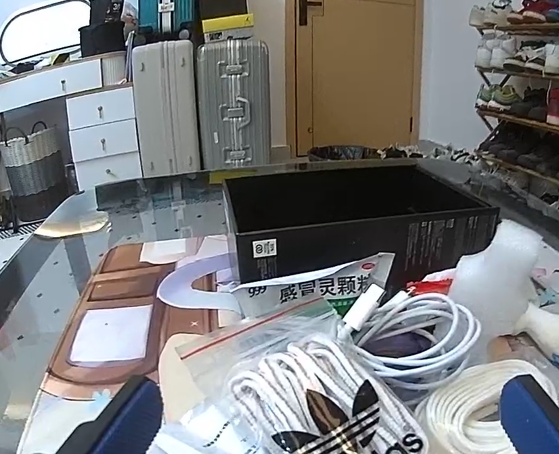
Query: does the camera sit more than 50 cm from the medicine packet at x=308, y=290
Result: No.
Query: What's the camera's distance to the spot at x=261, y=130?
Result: Roughly 195.0 cm.
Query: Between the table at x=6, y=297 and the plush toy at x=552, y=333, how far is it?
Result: approx 43.4 cm
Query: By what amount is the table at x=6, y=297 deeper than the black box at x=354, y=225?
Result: Looks like 8.3 cm.
